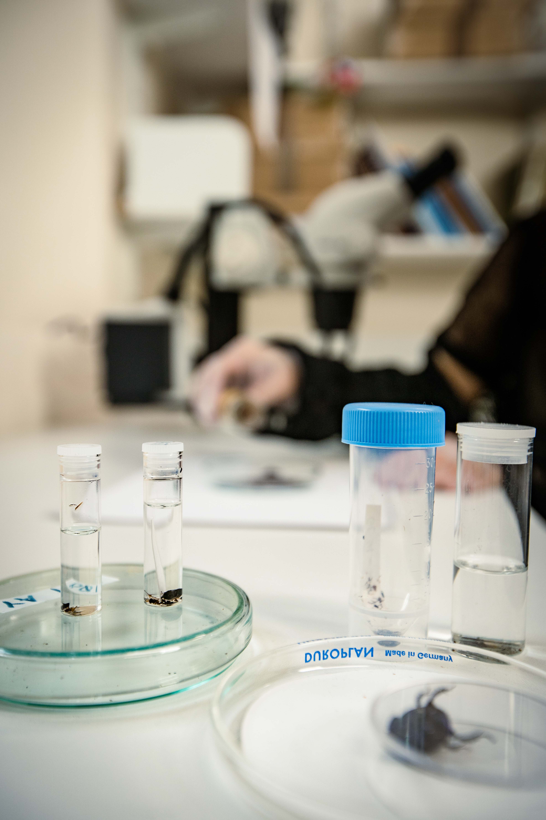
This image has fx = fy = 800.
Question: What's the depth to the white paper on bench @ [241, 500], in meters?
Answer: 0.45 meters

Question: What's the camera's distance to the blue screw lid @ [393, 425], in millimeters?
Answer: 255 millimeters

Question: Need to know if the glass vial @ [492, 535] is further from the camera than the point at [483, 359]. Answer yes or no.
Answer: No

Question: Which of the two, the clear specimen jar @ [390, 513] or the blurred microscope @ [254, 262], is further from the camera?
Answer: The blurred microscope

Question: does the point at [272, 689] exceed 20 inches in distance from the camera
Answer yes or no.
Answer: No

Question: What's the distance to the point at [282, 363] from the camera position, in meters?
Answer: 0.69 meters

